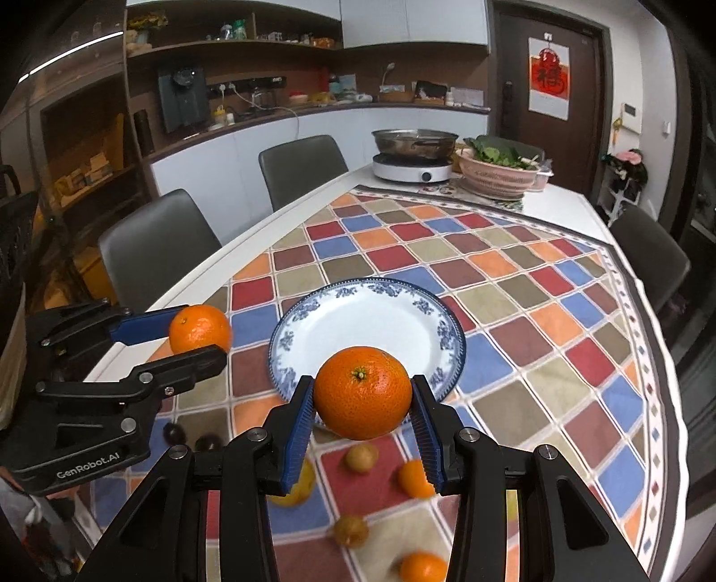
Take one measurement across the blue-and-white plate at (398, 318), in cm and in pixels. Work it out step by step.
True span ≈ 22.2 cm
Opposite edges: (271, 338), (465, 340)
Span in pixels = √((465 − 271)² + (340 − 338)²) = 194 px
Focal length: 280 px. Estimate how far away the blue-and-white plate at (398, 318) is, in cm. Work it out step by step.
Depth = focal length × true span / span in pixels = 280 × 22.2 / 194 = 32.0 cm
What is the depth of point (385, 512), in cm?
17.8
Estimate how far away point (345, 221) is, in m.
0.563
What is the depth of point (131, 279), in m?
0.607
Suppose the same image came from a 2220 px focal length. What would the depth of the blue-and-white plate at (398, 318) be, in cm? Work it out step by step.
Depth = focal length × true span / span in pixels = 2220 × 22.2 / 194 = 254.0 cm
